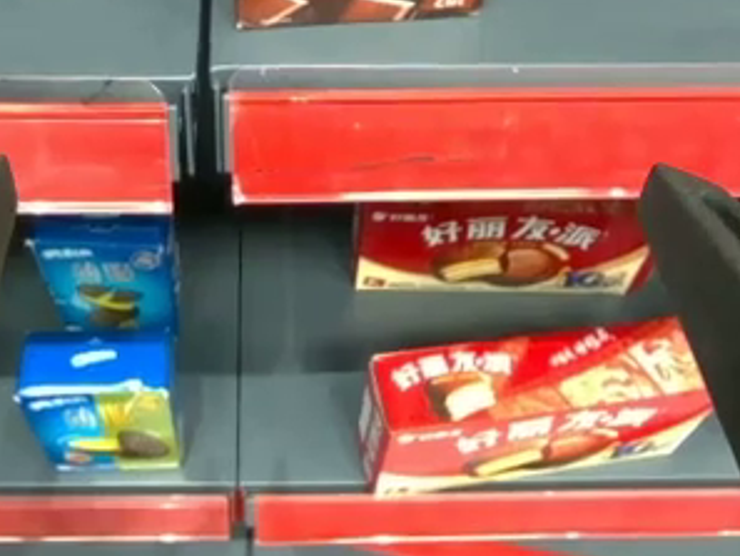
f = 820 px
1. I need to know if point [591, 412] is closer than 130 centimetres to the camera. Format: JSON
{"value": true}
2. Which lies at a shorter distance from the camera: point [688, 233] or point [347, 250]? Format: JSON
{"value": "point [688, 233]"}
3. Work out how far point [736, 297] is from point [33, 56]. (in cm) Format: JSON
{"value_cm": 22.1}
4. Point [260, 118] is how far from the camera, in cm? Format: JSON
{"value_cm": 25.5}
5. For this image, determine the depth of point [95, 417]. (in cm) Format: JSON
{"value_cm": 49.8}
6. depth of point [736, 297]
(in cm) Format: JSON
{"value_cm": 10.4}
